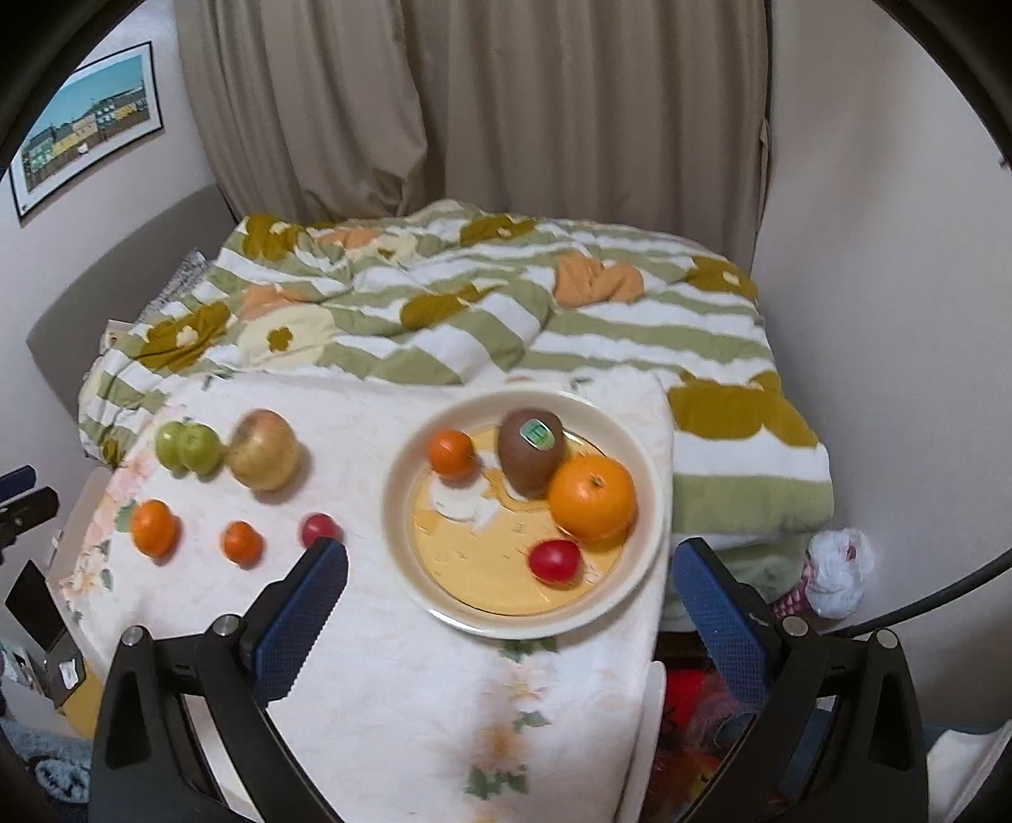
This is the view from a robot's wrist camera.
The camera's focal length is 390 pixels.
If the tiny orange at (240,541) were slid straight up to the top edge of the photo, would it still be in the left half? yes
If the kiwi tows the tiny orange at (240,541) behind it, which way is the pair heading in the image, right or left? right
